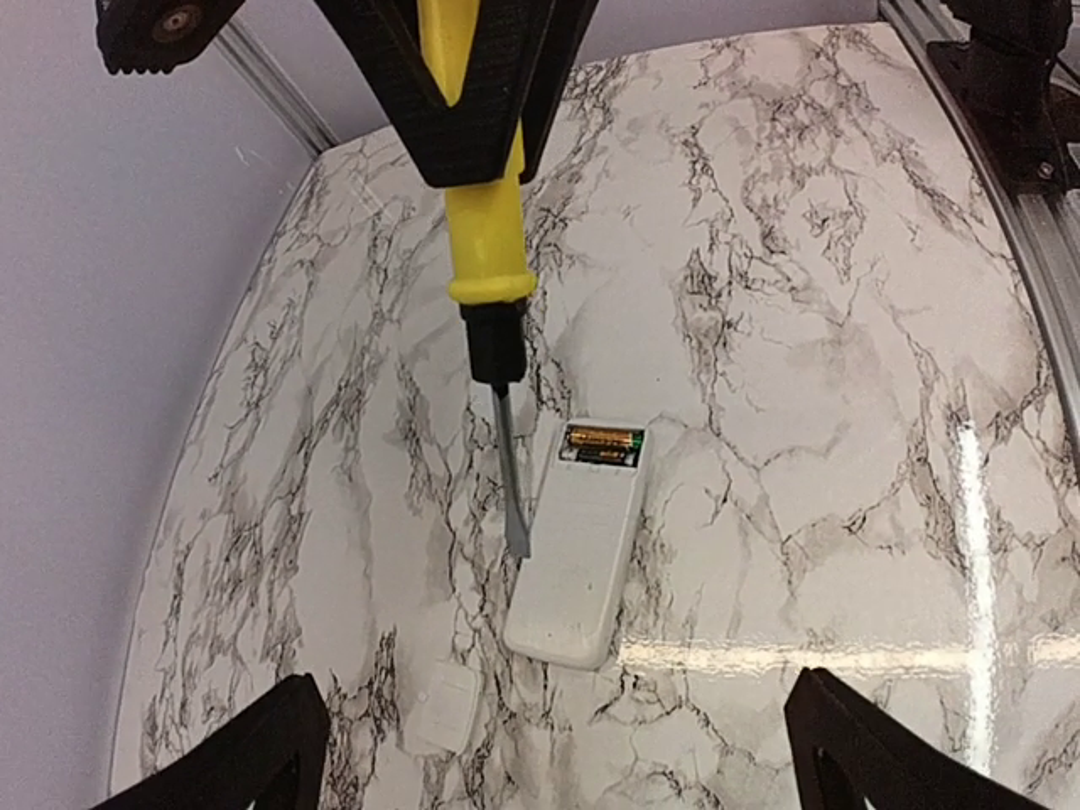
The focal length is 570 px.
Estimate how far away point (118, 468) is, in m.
0.453
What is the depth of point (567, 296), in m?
0.381
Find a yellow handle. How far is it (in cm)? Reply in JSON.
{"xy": [485, 220], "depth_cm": 10.5}
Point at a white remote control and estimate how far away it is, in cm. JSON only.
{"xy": [567, 594], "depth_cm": 27.0}
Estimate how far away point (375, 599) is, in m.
0.333
